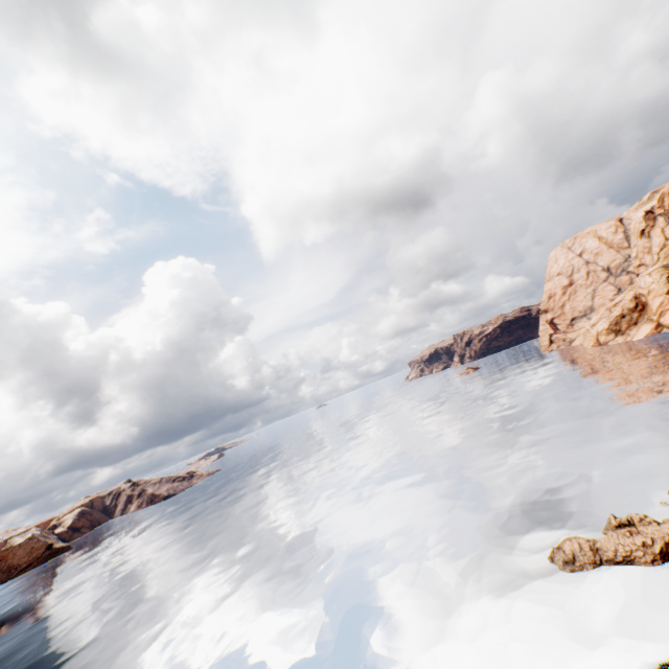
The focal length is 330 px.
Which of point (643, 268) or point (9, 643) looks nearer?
point (9, 643)

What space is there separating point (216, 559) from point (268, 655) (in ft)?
71.2

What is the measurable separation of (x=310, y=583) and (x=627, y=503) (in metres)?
21.6

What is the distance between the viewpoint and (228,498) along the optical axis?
231 ft

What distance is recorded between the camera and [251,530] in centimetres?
4306

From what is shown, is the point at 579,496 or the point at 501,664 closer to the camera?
the point at 501,664

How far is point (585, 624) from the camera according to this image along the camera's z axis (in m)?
13.6

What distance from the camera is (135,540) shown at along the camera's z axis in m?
65.7

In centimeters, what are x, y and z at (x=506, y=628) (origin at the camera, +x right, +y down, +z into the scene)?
(766, 1311, 1490)

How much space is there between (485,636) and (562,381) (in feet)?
164

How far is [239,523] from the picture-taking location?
4853cm

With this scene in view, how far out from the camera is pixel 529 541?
19859mm

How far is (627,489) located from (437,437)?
3086 centimetres

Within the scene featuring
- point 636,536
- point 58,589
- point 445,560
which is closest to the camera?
point 636,536

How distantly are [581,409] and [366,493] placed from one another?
2652cm

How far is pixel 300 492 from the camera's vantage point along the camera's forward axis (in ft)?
168

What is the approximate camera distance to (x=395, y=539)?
1033 inches

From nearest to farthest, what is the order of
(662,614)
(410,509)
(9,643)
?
1. (662,614)
2. (410,509)
3. (9,643)

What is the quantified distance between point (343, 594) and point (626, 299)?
77.7 meters

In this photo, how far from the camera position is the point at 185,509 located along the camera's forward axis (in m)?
77.6

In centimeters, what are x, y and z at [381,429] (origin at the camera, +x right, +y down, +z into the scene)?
(1090, 2217, 7838)

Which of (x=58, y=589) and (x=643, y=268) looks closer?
(x=58, y=589)

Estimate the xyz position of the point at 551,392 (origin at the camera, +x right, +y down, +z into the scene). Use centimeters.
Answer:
(3256, 871, 5022)
